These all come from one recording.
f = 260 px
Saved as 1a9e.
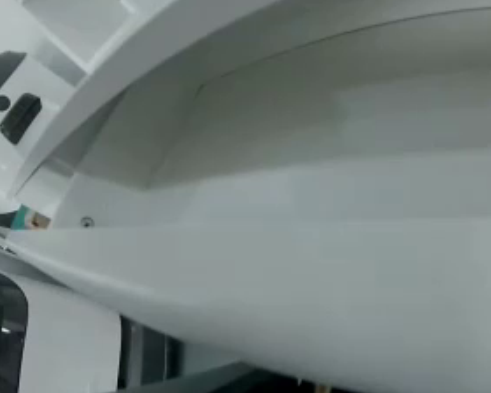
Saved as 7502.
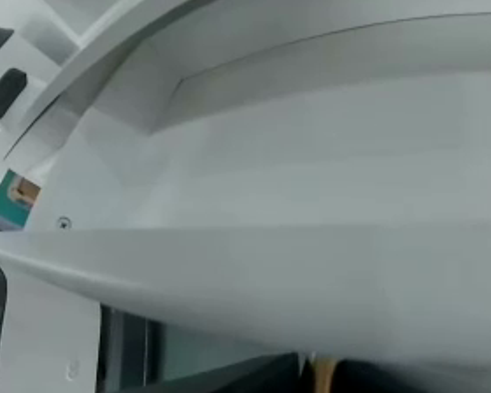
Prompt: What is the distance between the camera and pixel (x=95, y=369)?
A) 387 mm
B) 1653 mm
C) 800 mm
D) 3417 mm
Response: C) 800 mm

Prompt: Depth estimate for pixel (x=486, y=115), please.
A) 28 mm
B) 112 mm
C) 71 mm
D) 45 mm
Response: B) 112 mm

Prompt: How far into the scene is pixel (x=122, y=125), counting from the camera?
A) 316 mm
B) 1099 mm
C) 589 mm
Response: A) 316 mm

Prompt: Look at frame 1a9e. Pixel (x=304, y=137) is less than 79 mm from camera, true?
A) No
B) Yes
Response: A) No

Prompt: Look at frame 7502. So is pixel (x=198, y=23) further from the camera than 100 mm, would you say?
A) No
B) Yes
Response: B) Yes

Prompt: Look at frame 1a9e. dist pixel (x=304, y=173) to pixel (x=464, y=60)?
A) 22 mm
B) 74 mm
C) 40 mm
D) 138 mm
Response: D) 138 mm

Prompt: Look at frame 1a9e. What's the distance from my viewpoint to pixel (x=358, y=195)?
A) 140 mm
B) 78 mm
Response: A) 140 mm

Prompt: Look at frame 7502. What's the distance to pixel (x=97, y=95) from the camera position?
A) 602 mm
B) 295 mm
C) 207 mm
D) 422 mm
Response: B) 295 mm

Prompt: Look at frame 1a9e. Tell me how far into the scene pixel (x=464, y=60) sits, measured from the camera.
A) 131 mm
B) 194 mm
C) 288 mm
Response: A) 131 mm

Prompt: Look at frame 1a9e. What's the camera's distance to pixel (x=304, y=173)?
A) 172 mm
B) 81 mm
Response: A) 172 mm

